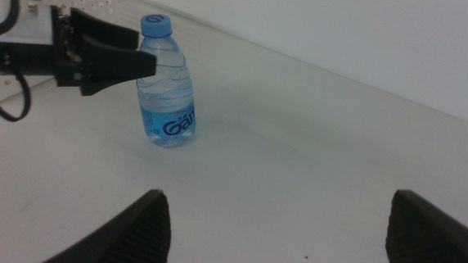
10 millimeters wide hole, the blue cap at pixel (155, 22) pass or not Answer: No.
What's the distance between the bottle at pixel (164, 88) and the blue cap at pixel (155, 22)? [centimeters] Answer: 7.3 centimeters.
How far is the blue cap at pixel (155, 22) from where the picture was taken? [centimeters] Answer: 39.6 centimeters.
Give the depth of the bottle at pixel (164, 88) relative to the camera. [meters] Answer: 0.424 meters.
